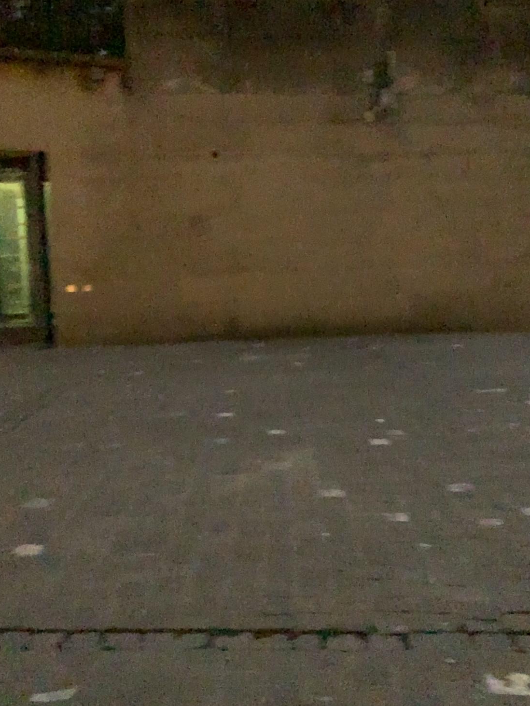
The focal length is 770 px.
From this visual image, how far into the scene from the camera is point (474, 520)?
3.01 m

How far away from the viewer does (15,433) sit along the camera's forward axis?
14.5 ft

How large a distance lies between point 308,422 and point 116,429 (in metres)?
1.10

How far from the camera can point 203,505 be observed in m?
3.25

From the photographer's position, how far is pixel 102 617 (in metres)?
2.33

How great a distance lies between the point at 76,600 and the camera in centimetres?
244

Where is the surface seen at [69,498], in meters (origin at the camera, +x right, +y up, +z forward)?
(-0.83, -0.62, 3.34)

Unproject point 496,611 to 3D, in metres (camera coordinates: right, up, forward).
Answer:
(0.69, -0.77, 2.32)

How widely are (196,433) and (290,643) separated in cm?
227

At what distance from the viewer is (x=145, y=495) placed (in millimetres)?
3384

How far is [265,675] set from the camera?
6.52ft

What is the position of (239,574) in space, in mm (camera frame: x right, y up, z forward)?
(-84, -740, 2609)

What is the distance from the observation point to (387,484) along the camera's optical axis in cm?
346

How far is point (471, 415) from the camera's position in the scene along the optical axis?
455 cm
